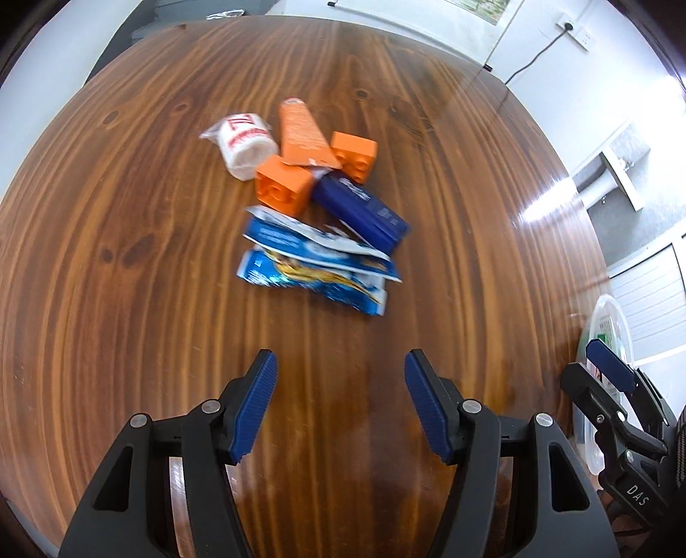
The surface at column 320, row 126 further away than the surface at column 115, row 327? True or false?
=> true
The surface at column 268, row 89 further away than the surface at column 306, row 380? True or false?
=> true
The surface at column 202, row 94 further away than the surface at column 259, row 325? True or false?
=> true
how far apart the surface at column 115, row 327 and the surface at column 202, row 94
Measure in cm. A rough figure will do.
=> 25 centimetres
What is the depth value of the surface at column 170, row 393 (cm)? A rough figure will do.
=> 12 centimetres
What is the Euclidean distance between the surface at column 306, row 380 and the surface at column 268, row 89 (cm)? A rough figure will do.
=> 29 centimetres
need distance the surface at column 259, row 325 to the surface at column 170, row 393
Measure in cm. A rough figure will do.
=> 7 centimetres
